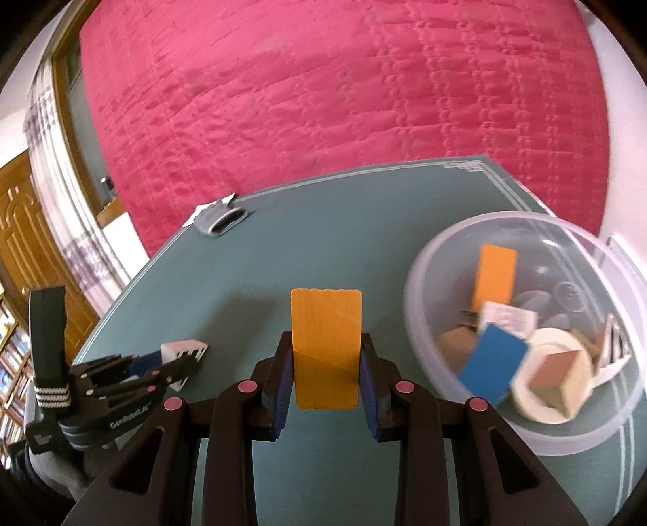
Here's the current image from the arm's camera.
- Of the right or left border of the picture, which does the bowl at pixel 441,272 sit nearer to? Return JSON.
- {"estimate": "right"}
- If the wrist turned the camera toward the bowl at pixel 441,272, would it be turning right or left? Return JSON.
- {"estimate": "right"}
